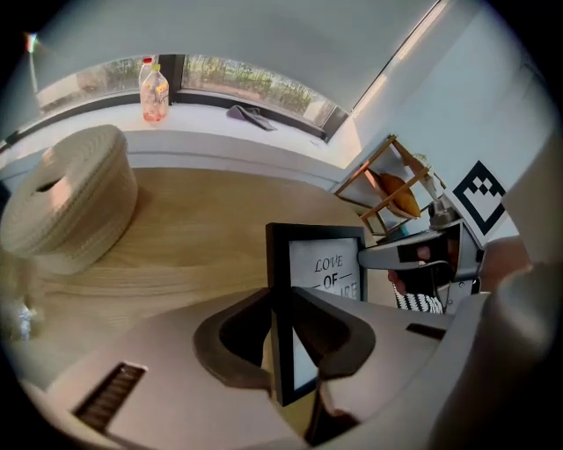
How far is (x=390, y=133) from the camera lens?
54.5cm

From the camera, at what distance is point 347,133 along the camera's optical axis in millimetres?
717

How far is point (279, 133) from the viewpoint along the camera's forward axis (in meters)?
0.594

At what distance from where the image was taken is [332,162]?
0.699m

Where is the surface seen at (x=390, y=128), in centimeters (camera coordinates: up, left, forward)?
(52.7, -59.4, 52.0)

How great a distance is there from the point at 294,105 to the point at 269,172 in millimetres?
573

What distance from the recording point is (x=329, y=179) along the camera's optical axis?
77.3 cm

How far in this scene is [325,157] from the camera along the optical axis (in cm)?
68.2

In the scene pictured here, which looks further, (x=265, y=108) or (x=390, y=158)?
(x=390, y=158)

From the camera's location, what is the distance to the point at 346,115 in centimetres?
68.5

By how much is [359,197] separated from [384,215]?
2.169ft

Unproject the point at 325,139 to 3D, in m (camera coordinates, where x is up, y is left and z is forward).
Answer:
(0.616, -0.308, 0.848)

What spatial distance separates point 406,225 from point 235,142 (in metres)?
2.311

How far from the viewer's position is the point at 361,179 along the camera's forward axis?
33.22 inches

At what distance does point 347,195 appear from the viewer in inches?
38.39

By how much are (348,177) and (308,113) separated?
55.2 centimetres

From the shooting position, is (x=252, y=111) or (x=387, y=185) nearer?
(x=252, y=111)

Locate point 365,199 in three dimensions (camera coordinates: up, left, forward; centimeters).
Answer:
(22.7, -75.8, 109.2)

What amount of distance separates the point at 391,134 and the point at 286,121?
63.1 centimetres

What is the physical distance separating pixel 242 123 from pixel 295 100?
0.485 m

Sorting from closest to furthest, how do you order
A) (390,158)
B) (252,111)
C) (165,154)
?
1. (165,154)
2. (252,111)
3. (390,158)

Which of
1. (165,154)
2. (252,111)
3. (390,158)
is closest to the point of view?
(165,154)

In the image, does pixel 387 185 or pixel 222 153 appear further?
pixel 387 185
